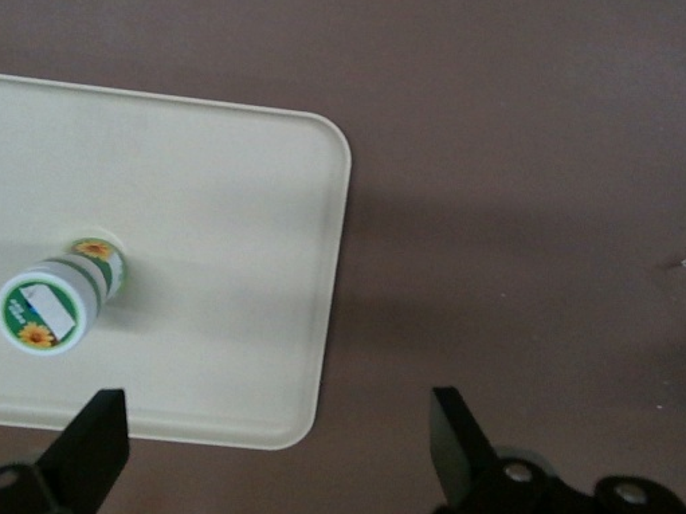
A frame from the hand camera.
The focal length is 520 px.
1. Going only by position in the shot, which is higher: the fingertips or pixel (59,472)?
The fingertips
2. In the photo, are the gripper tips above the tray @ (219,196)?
No
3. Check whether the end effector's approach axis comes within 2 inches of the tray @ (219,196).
No
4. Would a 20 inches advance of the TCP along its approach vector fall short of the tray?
No
